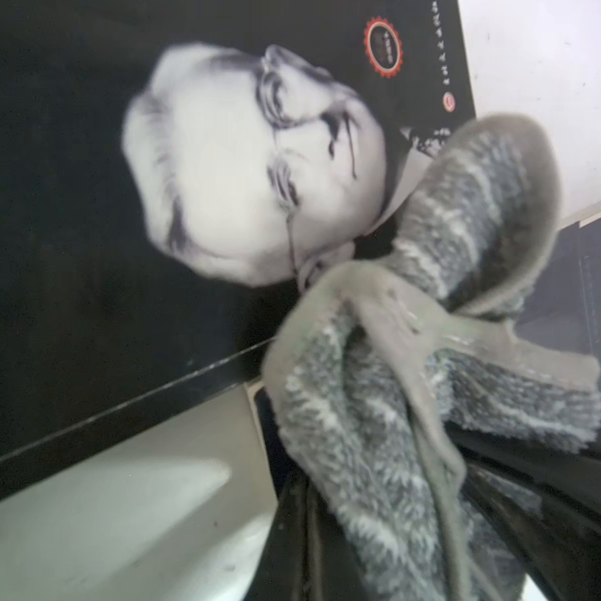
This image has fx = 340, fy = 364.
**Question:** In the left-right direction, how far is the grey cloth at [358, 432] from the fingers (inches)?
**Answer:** 0.5 in right

